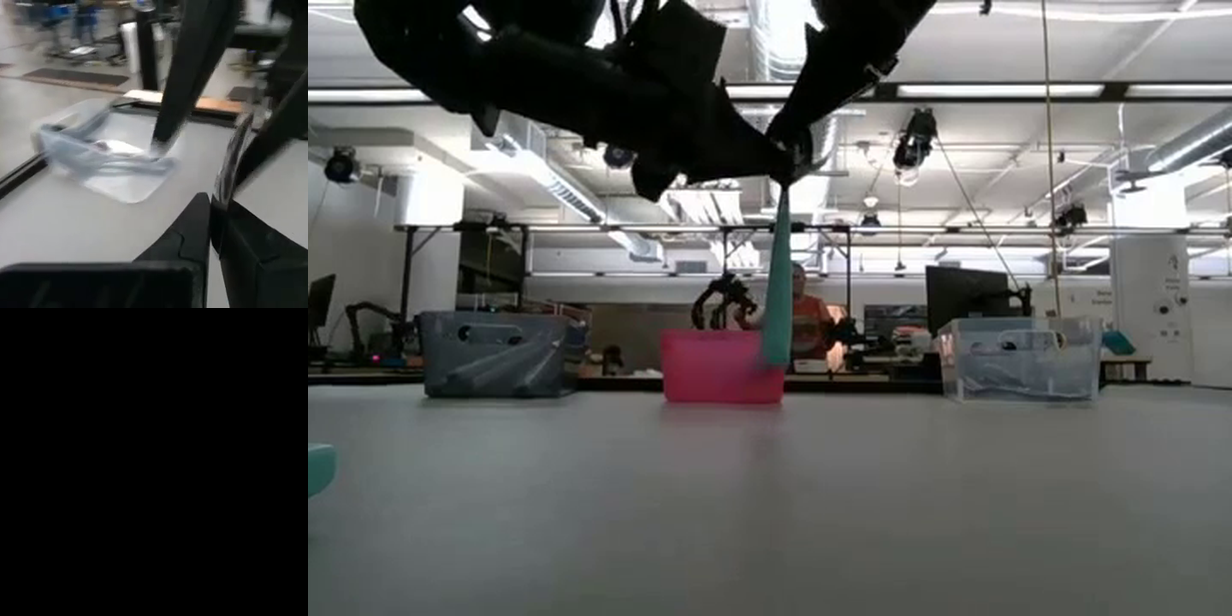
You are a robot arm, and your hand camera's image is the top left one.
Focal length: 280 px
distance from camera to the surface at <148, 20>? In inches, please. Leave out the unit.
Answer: 68.8
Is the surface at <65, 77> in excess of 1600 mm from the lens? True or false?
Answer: true
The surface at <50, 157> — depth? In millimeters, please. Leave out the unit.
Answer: 448
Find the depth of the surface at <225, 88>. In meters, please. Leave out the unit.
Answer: 3.262
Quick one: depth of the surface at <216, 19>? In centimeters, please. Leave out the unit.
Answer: 7.6
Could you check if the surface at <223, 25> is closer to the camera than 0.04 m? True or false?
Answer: false
